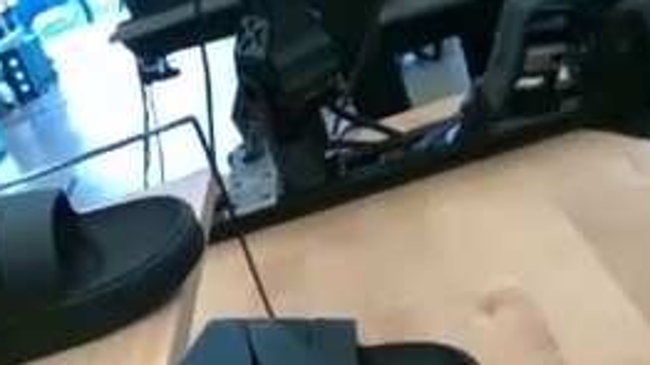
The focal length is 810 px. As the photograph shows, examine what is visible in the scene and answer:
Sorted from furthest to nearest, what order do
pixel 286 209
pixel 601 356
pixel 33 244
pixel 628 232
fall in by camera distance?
pixel 286 209, pixel 628 232, pixel 601 356, pixel 33 244

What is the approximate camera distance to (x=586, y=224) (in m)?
0.602

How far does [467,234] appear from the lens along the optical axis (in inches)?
25.29

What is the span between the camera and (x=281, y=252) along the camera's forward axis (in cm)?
71.5

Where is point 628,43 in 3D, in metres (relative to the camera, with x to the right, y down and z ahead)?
(0.121, -0.057, 0.359)

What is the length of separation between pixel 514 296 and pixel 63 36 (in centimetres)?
483.7

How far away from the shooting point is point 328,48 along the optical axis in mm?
726

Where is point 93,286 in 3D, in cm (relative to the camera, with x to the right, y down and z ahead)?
(-9.5, 4.3, 31.9)

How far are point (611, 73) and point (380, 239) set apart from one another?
0.331 meters

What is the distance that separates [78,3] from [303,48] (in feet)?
15.247

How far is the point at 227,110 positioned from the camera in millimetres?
770

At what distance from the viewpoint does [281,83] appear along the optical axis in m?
0.702

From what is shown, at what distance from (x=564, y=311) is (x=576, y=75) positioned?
184 millimetres

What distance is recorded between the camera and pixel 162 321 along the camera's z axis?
33.3 cm

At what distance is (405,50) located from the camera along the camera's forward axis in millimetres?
1095

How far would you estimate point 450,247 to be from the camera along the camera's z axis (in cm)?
63.4

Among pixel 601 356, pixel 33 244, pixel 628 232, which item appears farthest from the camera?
pixel 628 232

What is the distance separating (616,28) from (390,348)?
0.721ft

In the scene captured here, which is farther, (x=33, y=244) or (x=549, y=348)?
(x=549, y=348)

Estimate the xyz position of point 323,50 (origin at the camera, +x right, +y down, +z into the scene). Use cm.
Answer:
(-0.4, -11.5, 72.3)

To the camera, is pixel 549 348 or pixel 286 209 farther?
pixel 286 209

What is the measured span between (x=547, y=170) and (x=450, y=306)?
0.195 metres
